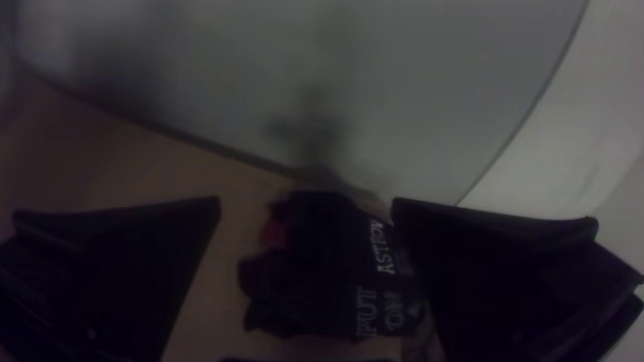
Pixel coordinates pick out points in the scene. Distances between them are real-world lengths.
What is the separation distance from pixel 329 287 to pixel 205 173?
34.5 centimetres

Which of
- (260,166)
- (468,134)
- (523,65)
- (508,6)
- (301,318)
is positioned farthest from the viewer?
(260,166)

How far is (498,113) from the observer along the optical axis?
2.003ft

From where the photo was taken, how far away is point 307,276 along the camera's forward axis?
0.400 m

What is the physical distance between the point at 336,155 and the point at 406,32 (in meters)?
0.360

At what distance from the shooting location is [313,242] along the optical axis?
433 mm

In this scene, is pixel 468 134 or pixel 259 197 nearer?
pixel 259 197

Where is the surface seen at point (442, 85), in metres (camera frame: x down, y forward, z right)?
(-0.212, 0.572, 0.284)

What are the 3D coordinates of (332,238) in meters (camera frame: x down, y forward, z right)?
(0.094, 0.448, 0.017)

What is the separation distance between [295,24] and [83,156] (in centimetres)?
54.8

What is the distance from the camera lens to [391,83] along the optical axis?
1.899 feet

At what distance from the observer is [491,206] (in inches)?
33.59

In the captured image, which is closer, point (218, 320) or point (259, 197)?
point (218, 320)

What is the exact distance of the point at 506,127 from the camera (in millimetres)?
640

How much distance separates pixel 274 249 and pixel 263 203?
13.0cm

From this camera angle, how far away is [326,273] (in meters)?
0.410

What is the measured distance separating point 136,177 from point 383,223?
0.507 m

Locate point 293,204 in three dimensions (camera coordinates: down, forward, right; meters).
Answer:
(0.041, 0.478, -0.048)

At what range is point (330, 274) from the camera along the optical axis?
16.18 inches

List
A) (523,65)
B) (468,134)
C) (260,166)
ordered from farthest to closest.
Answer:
(260,166) → (468,134) → (523,65)

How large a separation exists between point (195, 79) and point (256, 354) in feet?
1.971

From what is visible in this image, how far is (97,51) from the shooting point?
519mm

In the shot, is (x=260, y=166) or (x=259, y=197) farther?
(x=260, y=166)
